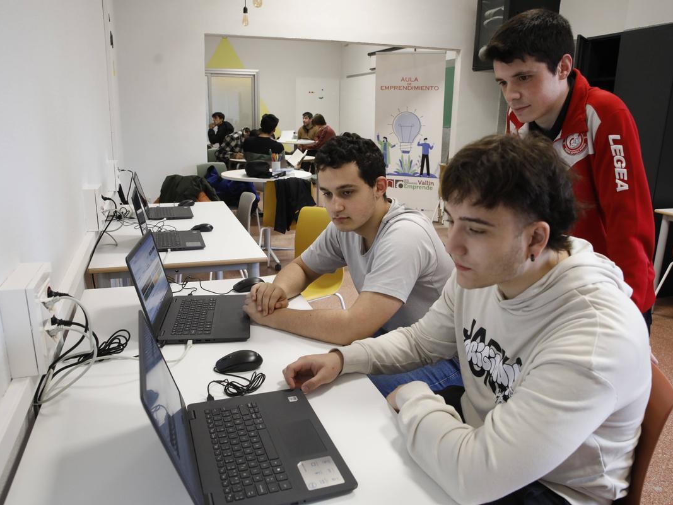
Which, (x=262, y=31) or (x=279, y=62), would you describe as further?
(x=279, y=62)

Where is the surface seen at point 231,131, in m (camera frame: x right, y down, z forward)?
(-1.86, -2.14, 9.09)

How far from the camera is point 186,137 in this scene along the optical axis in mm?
5507

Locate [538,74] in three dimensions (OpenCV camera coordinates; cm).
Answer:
(62, -54, 156)

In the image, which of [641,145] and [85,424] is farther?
[641,145]

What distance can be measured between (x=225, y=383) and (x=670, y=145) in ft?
13.9

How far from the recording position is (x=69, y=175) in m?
2.01

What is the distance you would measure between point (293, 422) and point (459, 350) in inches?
19.1

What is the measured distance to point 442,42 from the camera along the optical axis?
6181 millimetres

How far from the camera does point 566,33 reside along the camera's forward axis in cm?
155

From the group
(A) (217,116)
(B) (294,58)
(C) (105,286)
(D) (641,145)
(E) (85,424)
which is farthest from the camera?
(B) (294,58)

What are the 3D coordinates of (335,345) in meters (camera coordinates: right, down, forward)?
(0.00, 0.27, 1.49)

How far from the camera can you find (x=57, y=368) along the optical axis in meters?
1.32

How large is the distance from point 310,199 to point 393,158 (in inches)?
51.9

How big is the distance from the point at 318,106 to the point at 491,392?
10.8m

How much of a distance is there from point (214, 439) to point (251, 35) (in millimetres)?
5295

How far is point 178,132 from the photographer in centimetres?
546

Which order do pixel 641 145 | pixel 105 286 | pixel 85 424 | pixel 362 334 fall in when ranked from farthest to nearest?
pixel 641 145 > pixel 105 286 > pixel 362 334 > pixel 85 424

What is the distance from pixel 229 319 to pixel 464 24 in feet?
18.9

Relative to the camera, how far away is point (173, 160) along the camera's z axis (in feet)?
18.1

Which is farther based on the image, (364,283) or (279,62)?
(279,62)

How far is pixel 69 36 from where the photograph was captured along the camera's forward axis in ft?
7.15

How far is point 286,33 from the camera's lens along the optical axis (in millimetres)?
5590
